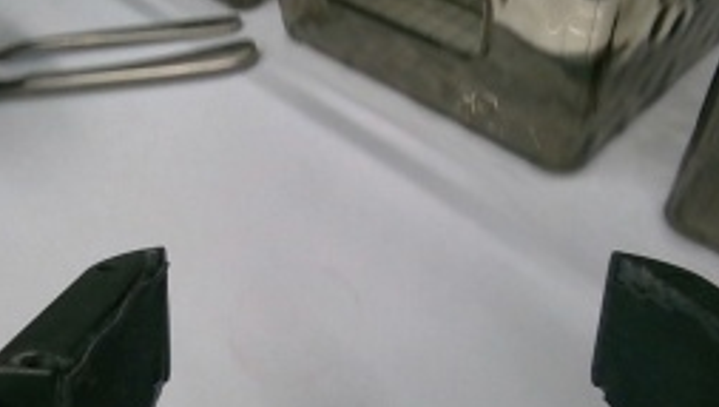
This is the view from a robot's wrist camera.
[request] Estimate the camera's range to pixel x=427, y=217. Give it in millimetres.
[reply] 201 mm.
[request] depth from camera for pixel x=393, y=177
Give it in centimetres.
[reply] 21.6 cm.
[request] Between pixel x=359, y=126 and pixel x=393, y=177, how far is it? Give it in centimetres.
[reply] 3.0 cm.
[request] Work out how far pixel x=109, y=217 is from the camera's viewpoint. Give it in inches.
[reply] 8.6 in.
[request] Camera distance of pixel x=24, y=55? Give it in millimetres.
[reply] 304 mm.
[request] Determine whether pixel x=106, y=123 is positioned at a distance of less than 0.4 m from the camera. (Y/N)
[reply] Y.
